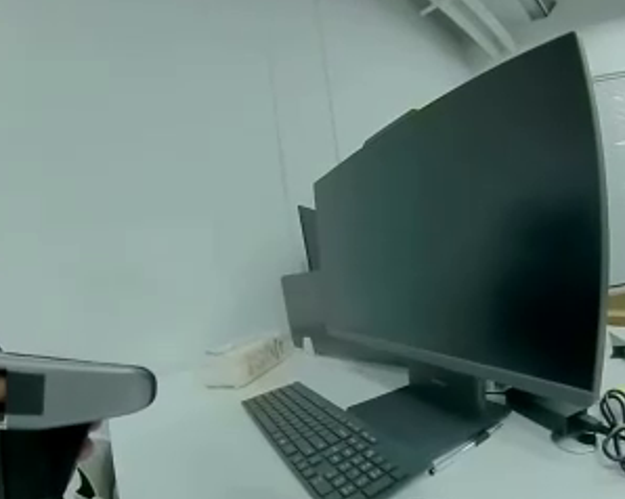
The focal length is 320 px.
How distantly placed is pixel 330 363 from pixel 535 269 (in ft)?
2.24

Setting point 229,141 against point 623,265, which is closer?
point 229,141

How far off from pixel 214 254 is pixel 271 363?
52.2cm

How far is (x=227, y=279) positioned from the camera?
122.5 centimetres

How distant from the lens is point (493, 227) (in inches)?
11.29

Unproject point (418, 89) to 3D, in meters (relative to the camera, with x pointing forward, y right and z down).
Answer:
(2.236, 0.706, -1.194)

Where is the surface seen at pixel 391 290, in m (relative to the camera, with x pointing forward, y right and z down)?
(0.455, 0.114, 0.057)

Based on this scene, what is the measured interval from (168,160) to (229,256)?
41.7 cm

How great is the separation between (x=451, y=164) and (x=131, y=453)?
67.0 cm

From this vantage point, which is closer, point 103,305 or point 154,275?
point 103,305

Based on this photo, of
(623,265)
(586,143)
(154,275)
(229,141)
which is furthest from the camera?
(623,265)

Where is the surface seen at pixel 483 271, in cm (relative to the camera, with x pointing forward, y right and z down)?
(29.8, 17.3, 1.5)

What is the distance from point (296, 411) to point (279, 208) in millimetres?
1023

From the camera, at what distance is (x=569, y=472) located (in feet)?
0.71

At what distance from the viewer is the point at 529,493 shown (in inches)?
8.16

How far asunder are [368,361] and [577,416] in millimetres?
540

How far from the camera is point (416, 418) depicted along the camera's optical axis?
1.346ft

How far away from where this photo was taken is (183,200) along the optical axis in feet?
3.91

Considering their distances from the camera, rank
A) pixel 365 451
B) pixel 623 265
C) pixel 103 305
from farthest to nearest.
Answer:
pixel 623 265 > pixel 103 305 > pixel 365 451

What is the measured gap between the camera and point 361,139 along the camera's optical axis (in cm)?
178.9

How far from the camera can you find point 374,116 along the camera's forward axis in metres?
1.88

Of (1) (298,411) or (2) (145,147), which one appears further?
(2) (145,147)

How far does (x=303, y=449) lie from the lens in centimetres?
37.5
